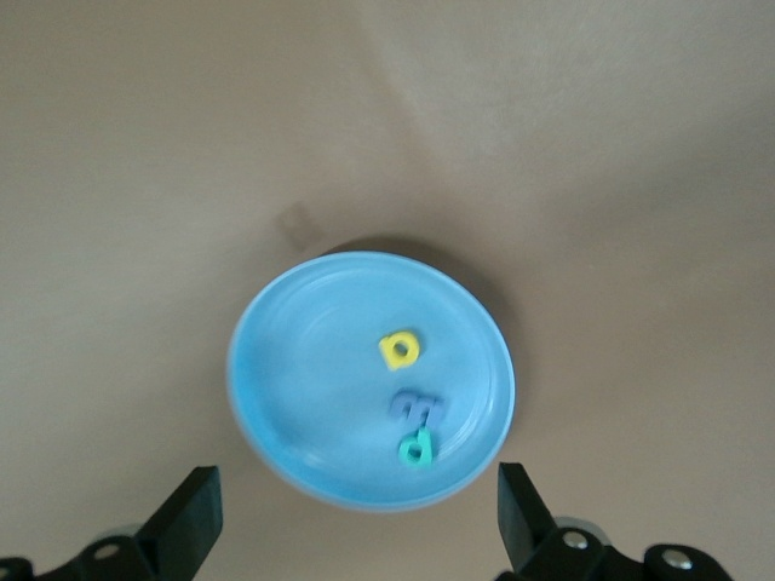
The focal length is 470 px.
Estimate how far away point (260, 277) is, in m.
0.330
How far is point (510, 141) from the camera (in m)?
0.285
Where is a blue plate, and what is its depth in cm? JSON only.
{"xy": [329, 416], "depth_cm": 35.3}
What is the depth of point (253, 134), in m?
0.300
